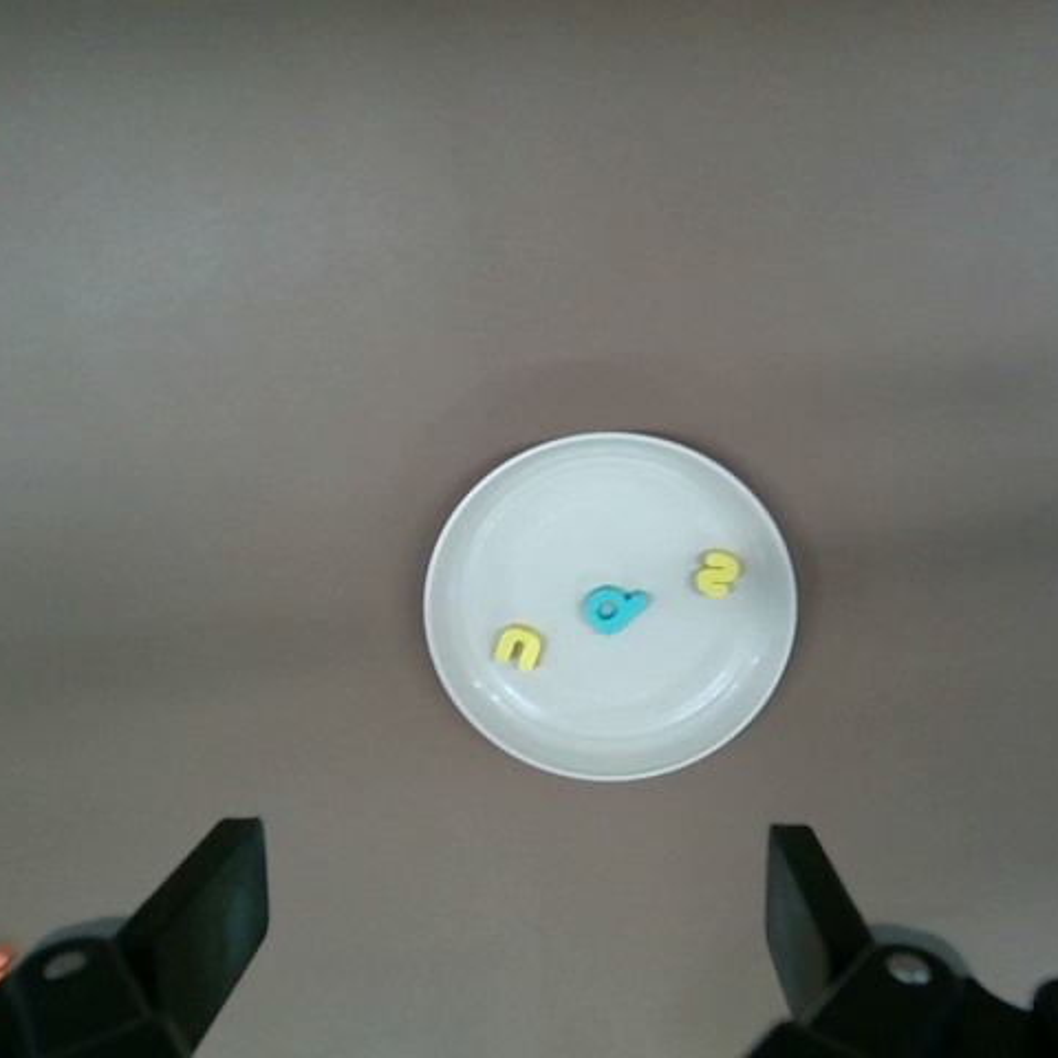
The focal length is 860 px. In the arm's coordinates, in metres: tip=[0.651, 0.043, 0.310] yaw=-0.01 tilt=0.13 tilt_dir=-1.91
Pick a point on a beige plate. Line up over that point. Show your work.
Beige plate: pixel (532, 508)
Where the gripper would land: (579, 506)
Error right in the image ≈ -0.026 m
Error up in the image ≈ -0.001 m
Image right, in the arm's axes = (cos(yaw), sin(yaw)) = (cos(-0.01), sin(-0.01)) = (1.000, -0.010)
Image up, in the arm's axes = (-sin(yaw), cos(yaw)) = (0.010, 1.000)
Move = error right * image right + error up * image up = -0.026 * (1.000, -0.010) + (-0.001) * (0.010, 1.000) = (-0.026, -0.001) m
New position = tip + move = (0.651, 0.043) + (-0.026, -0.001) = (0.625, 0.042) m
Distance to move = sqrt((-0.026)^2 + (-0.001)^2) = 0.026 m
Lined up before the move (within 0.02 m)? 0.026 >= 0.02, so no
